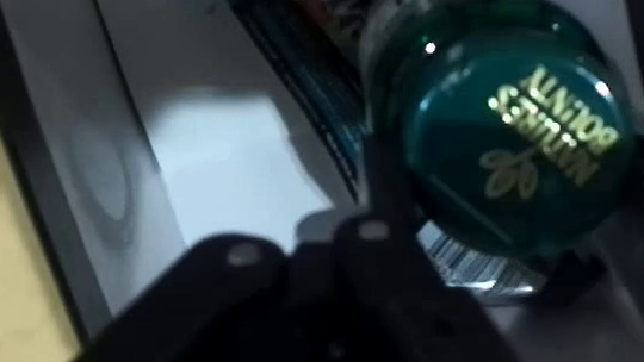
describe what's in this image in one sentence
A dim, blurry close-up from a gripper camera shows dark gripper fingers at the bottom, a green-capped Nature's Bounty bottle, and a pale surface with a bright patch of light.
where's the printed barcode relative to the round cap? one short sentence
The barcode is just below the cap in the picture, partly covered by it.
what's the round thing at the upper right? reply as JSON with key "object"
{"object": "green bottle cap"}
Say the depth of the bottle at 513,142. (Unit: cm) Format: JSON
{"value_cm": 15.1}
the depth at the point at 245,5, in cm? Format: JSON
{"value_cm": 24.2}
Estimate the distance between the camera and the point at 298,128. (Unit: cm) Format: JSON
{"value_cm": 26.3}
